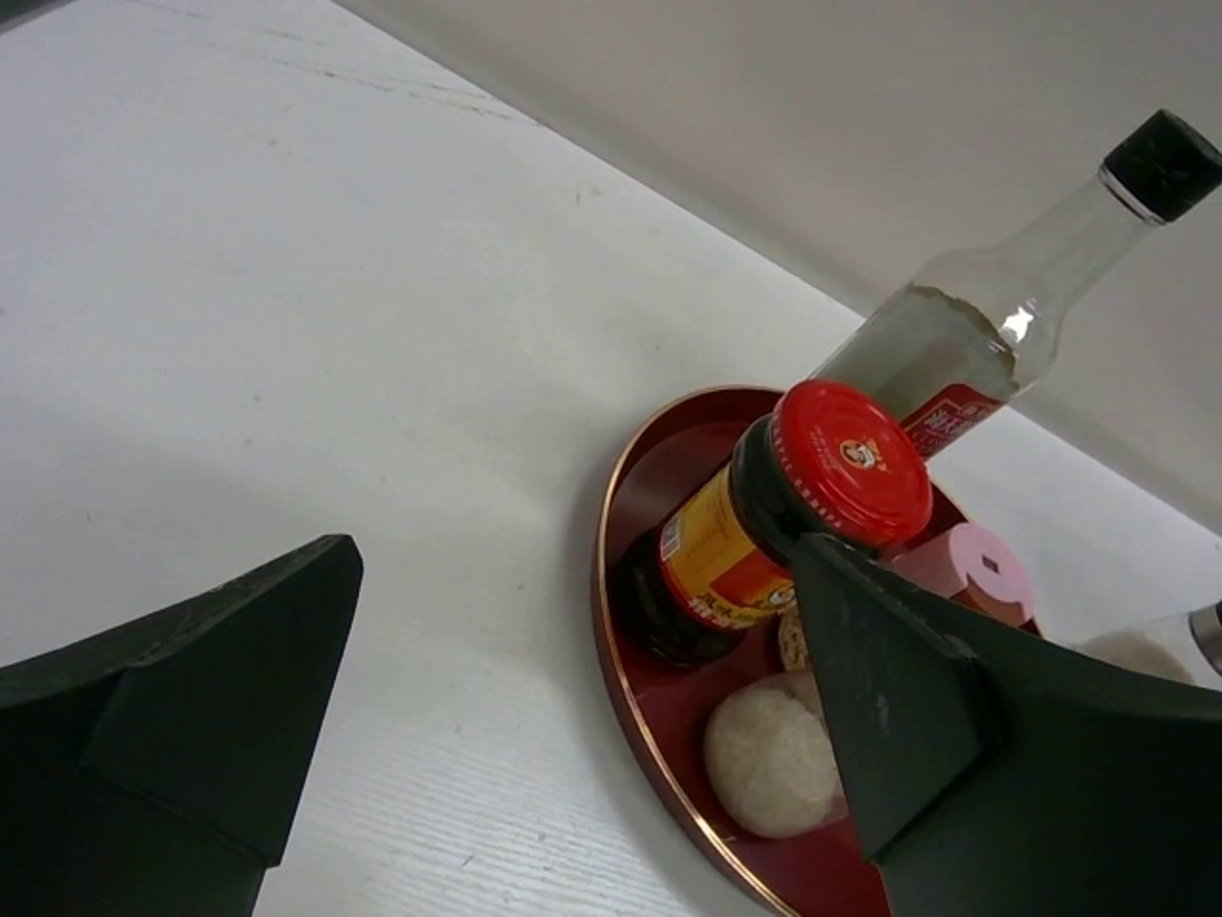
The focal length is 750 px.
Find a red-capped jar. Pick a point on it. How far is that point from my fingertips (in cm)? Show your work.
Where the fingertips would meet: pixel (573, 551), depth ≈ 14.9 cm
Red-capped jar: pixel (841, 469), depth ≈ 24.9 cm
Forward = object depth − fingertip depth = 24.9 − 14.9 = 10.0 cm
Right of the fingertips ≈ 8.7 cm
Down from the fingertips ≈ -1.7 cm
Straight-line distance = √(forward² + right² + down²) = √(10.0² + 8.7² + (-1.7)²) = 13.4 cm
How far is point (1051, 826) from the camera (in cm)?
6.6
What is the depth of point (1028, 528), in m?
0.557
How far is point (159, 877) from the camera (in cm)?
8.4
